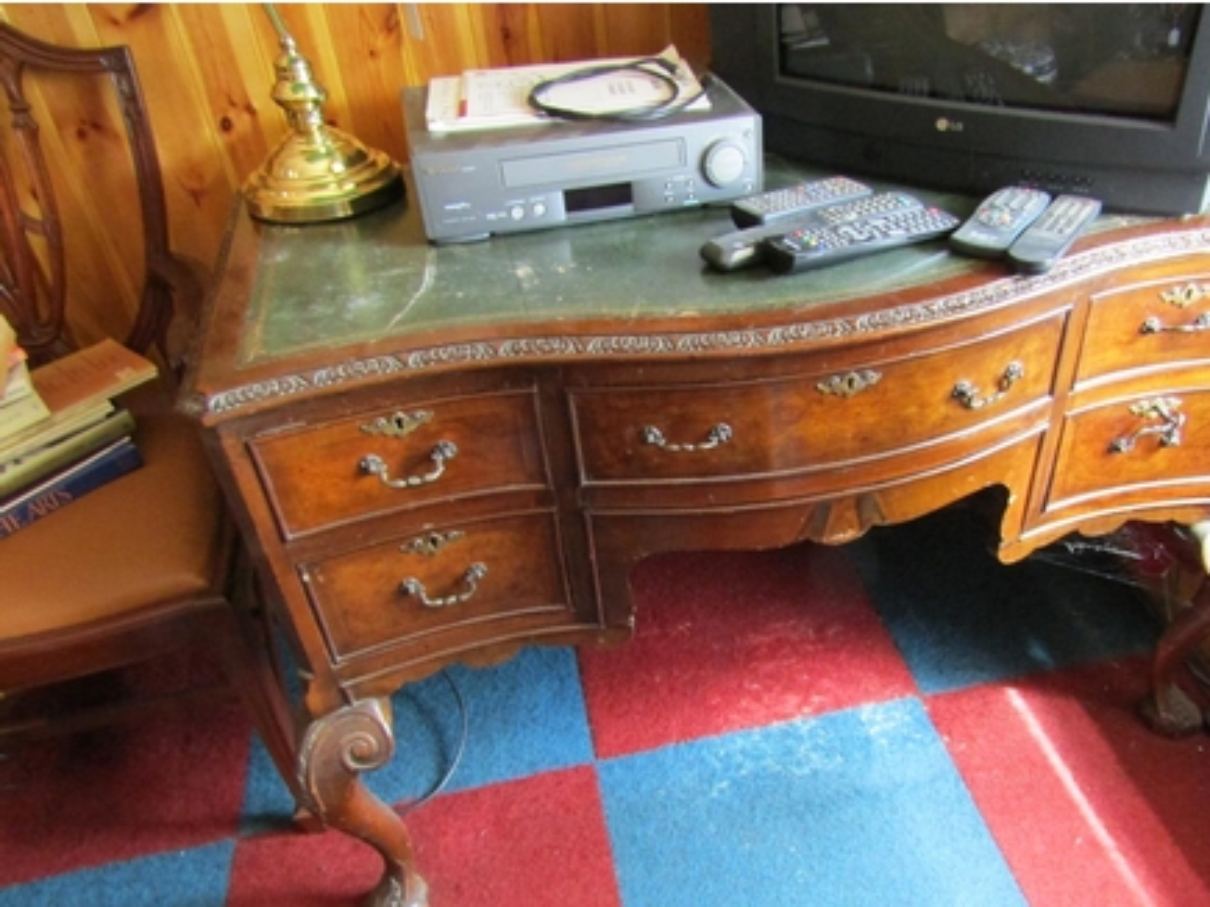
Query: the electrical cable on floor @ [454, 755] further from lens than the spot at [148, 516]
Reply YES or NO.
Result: YES
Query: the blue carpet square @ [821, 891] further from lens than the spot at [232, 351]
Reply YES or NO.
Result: YES
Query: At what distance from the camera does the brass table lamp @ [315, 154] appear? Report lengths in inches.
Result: 53.7 in
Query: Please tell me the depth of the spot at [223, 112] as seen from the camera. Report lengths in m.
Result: 1.557 m
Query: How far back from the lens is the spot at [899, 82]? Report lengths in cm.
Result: 134.9 cm
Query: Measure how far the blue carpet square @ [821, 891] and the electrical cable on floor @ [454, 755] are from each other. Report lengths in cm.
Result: 52.3 cm
